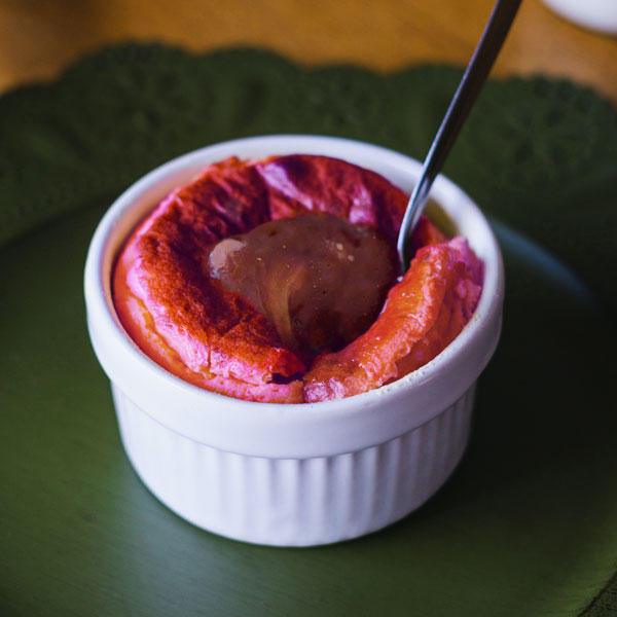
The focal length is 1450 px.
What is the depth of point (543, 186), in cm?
41.5
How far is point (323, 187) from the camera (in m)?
0.342
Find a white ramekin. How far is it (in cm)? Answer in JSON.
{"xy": [292, 441], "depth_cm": 30.3}
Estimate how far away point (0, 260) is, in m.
0.388
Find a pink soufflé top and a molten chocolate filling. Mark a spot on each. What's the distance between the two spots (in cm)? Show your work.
Pink soufflé top: at (239, 327), depth ~ 31.3 cm
Molten chocolate filling: at (309, 278), depth ~ 31.9 cm
Gap in the image plane ~ 1.9 cm
Depth gap = 31.9 - 31.3 = 0.6 cm
Straight-line distance = sqrt(gap in the image plane**2 + depth gap**2) = sqrt(1.9**2 + 0.6**2) = 2.0 cm
